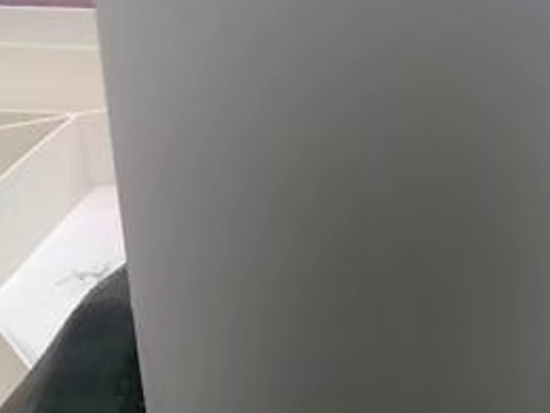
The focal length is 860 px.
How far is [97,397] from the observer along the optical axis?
6.2 cm

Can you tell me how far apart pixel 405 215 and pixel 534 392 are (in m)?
0.01

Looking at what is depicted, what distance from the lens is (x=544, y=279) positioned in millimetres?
56

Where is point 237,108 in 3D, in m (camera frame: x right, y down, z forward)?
(-0.003, -0.006, 0.056)

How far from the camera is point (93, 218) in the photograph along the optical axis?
0.30m

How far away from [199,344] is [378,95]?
0.02 meters

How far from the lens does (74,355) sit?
2.62 inches

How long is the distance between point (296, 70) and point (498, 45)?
0.01 m

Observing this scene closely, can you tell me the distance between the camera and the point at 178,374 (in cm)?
5.7

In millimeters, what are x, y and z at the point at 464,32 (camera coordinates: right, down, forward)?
(11, -11, 52)

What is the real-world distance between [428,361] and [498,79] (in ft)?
0.06

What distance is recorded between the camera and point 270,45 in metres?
0.05

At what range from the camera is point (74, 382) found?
0.208 ft

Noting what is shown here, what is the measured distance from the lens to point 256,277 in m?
0.06

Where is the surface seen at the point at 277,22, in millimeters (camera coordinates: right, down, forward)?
(0, -11, 53)

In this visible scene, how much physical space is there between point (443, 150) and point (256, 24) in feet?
0.05

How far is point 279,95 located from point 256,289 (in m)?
0.01

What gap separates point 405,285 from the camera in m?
0.06
